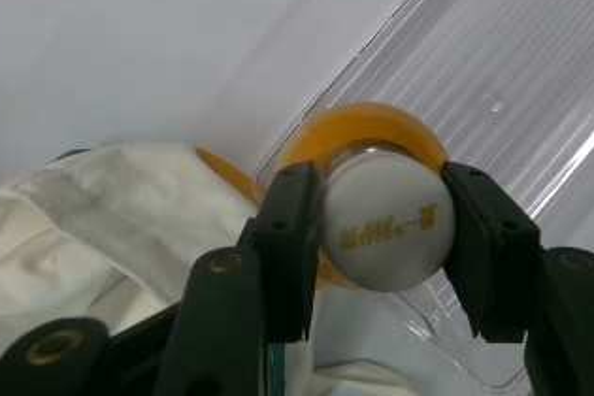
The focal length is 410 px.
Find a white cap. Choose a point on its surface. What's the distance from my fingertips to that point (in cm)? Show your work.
Where the fingertips would meet: pixel (374, 196), depth ≈ 11.4 cm
White cap: pixel (391, 217), depth ≈ 8.7 cm
Ahead = object depth − fingertip depth = 8.7 − 11.4 = -2.7 cm
Right of the fingertips ≈ 0.1 cm
Down from the fingertips ≈ 0.3 cm
Total distance = √(ahead² + right² + down²) = √((-2.7)² + 0.1² + 0.3²) = 2.7 cm
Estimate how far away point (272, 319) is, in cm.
7.4
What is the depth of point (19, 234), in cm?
20.9
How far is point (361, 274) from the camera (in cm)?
8.7
